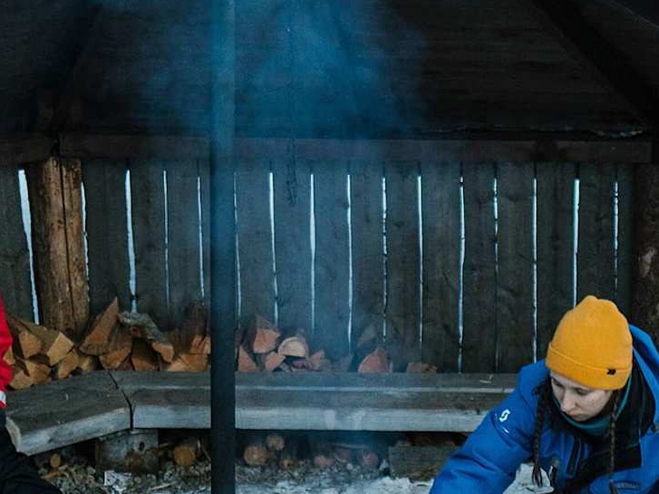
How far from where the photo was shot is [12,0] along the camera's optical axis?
235 inches

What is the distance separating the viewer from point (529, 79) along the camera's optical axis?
6.52 m

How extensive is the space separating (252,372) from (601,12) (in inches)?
94.3

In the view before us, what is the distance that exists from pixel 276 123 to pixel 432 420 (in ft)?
5.97

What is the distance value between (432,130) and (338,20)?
99cm

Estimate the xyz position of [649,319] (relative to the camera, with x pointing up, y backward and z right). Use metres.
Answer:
(-0.37, -6.90, 1.62)

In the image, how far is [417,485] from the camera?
6.18 m

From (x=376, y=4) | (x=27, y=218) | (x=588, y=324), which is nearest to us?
(x=588, y=324)

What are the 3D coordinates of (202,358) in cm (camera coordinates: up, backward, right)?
(-56, -698, -64)

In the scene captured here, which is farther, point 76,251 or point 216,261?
point 76,251

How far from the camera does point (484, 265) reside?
7.06 metres

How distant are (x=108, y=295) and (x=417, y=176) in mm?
1771

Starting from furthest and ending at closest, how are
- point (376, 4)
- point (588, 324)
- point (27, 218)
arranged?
point (27, 218)
point (376, 4)
point (588, 324)

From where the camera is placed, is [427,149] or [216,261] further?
[427,149]

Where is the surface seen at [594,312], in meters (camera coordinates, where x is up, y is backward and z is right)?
(-0.18, -3.73, 0.72)

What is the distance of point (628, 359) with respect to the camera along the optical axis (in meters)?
3.79

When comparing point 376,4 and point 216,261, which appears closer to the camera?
point 216,261

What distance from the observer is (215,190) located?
4.14 meters

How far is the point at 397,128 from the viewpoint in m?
7.01

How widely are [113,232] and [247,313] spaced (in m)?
0.82

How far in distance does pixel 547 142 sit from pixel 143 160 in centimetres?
208

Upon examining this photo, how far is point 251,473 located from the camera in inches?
251

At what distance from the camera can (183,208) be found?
7202 millimetres
